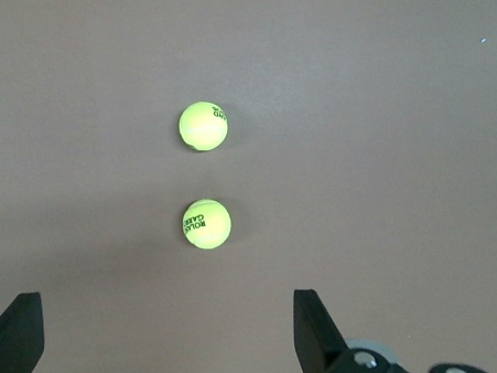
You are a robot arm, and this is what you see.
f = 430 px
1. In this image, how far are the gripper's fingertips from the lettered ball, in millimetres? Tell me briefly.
413 millimeters away.
